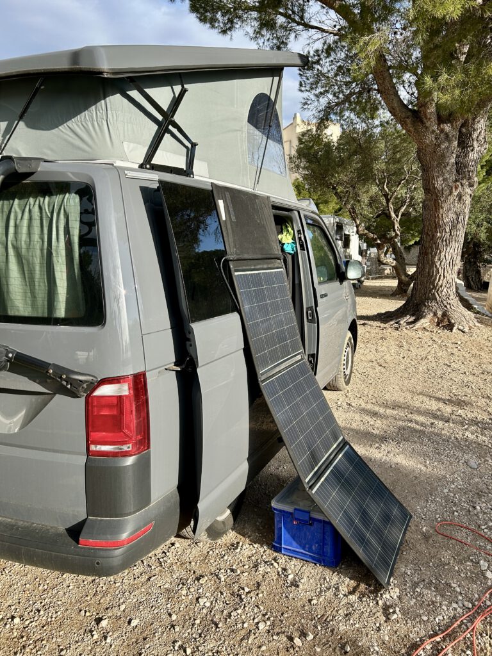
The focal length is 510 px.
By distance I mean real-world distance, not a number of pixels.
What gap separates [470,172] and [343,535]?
9.25 meters

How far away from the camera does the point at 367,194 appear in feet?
65.2

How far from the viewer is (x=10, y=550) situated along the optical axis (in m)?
2.18

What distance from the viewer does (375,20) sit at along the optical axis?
7.87 metres

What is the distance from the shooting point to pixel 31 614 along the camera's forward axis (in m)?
2.54

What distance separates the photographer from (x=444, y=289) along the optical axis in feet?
34.3

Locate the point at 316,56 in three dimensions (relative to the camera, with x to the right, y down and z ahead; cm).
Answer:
(159, -609, 1155)

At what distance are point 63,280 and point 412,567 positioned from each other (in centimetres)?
249

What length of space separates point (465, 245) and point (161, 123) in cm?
2179

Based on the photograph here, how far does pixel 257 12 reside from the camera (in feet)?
34.0

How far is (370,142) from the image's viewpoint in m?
17.5

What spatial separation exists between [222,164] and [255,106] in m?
0.72

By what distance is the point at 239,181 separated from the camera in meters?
3.75

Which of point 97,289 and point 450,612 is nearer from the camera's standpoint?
point 97,289

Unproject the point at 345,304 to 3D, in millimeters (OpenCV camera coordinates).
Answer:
(1072, -252, 5535)

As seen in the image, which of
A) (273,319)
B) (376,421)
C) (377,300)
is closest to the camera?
(273,319)

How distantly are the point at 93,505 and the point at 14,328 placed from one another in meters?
0.82

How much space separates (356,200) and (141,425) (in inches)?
752

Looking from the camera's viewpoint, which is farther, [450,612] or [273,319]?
[273,319]

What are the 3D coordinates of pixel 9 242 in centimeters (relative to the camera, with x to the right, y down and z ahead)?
(-104, -38, 227)

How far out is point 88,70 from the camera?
7.99ft

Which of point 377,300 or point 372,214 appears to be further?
point 372,214

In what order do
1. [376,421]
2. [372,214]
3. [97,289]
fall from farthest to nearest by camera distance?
[372,214] > [376,421] > [97,289]
